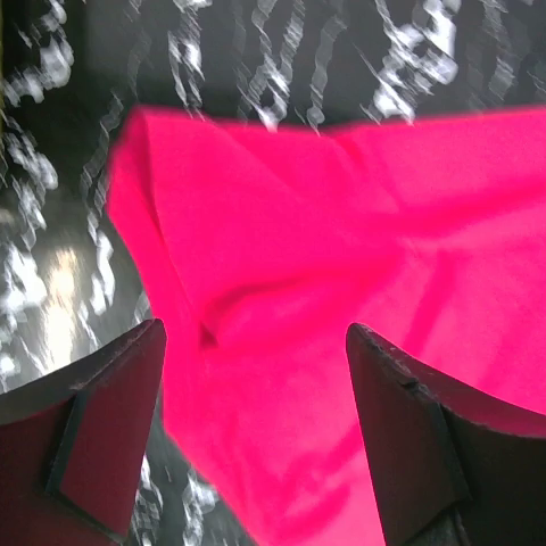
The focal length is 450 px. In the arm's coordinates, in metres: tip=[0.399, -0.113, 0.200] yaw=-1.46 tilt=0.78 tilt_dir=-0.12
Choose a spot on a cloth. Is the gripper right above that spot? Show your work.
Cloth: pixel (462, 236)
Where the gripper would land: (201, 276)
Offset right in the image ≈ 0.220 m
Offset up in the image ≈ 0.032 m
Image right, in the arm's axes = (cos(yaw), sin(yaw)) = (cos(-1.46), sin(-1.46)) = (0.111, -0.994)
Image up, in the arm's axes = (-sin(yaw), cos(yaw)) = (0.994, 0.111)
Move = offset right * image right + offset up * image up = 0.220 * (0.111, -0.994) + 0.032 * (0.994, 0.111) = (0.056, -0.215) m
New position = tip + move = (0.399, -0.113) + (0.056, -0.215) = (0.455, -0.328) m
Distance to move = sqrt(0.056^2 + (-0.215)^2) = 0.222 m
Lined up (within 0.02 m)? 0.222 >= 0.02, so no
